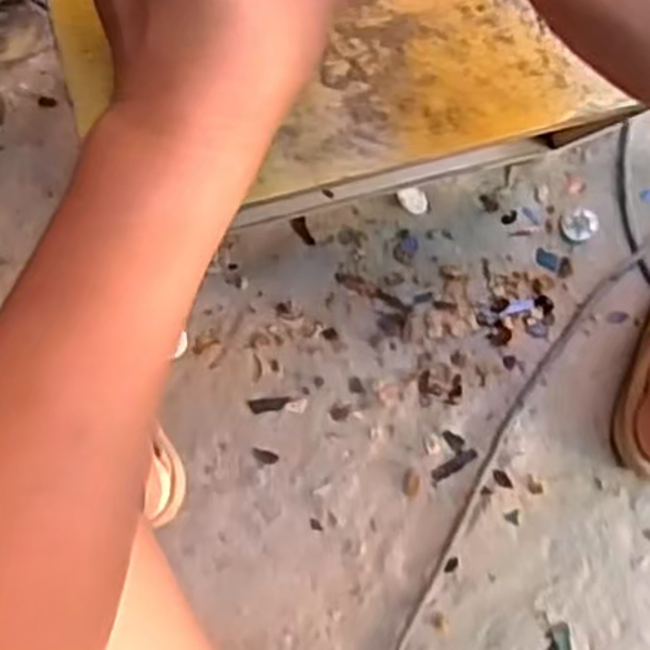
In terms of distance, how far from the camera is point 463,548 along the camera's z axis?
80.4cm

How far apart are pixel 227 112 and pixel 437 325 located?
552 millimetres

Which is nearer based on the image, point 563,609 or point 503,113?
point 503,113

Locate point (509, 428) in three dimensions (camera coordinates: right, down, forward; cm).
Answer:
(14.7, 8.1, 80.6)

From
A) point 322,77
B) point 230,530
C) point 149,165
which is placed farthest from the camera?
point 230,530

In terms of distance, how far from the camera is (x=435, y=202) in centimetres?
80.6

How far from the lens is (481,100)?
14.75 inches

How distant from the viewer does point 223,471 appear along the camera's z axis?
0.799m

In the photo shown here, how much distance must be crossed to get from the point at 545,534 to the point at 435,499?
90 millimetres

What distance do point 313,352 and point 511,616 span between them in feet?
0.851

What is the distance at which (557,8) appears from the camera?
0.838 feet

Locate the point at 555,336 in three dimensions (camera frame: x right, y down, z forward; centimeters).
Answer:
(18.8, 0.6, 81.8)

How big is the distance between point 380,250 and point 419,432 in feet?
0.505

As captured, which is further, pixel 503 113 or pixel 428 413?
pixel 428 413

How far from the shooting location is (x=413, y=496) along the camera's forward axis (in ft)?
2.634

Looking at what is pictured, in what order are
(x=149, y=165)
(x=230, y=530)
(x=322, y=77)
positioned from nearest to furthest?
(x=149, y=165) < (x=322, y=77) < (x=230, y=530)

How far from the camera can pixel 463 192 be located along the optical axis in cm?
81.2

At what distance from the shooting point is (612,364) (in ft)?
2.691

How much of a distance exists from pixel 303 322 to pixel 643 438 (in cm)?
27.8

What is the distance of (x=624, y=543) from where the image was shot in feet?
2.670

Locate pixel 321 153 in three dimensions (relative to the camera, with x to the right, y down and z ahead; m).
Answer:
(-0.002, -0.069, 0.372)

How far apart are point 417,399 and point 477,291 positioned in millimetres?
103

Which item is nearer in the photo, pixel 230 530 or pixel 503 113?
pixel 503 113
